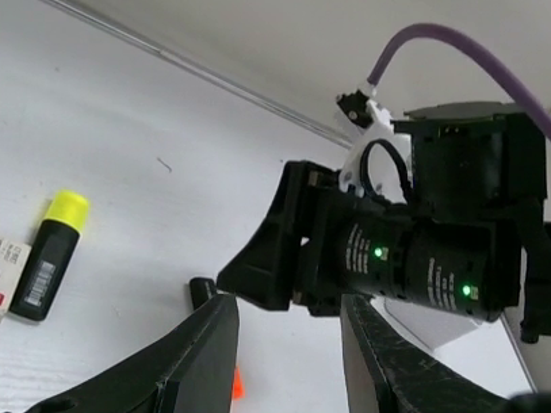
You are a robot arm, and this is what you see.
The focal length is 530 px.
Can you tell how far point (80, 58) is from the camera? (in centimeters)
53.2cm from the camera.
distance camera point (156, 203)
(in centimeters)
Estimated at 48.0cm.
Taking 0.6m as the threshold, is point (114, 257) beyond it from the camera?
No
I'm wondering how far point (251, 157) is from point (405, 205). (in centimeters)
Around 32.6cm.
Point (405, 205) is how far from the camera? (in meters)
0.316m or so.
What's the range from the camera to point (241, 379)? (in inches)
Maybe 16.7in.
